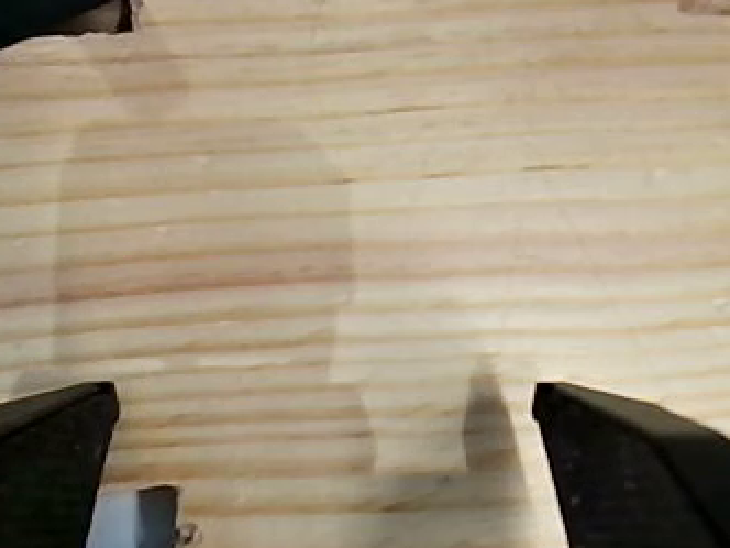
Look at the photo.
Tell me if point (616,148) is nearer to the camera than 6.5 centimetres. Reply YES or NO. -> NO
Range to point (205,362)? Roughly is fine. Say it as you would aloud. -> Eleven centimetres
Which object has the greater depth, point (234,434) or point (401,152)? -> Point (401,152)
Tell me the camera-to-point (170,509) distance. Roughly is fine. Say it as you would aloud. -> Ten centimetres
